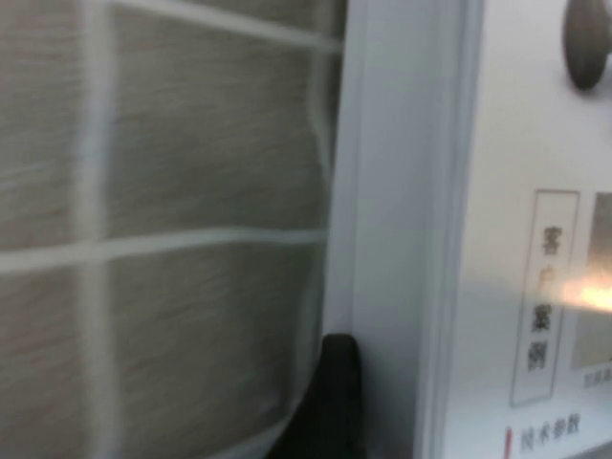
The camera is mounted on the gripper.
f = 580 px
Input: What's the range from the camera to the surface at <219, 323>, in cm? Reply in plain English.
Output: The z-distance from the camera to the surface at <219, 323> is 11.9 cm.
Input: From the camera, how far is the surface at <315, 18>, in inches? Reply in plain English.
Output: Looking through the camera, the surface at <315, 18> is about 5.2 in away.
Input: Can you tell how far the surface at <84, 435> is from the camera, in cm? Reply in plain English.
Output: The camera sees the surface at <84, 435> at a depth of 10.3 cm.
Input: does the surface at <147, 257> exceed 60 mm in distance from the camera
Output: Yes.
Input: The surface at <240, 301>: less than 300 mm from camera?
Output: Yes.
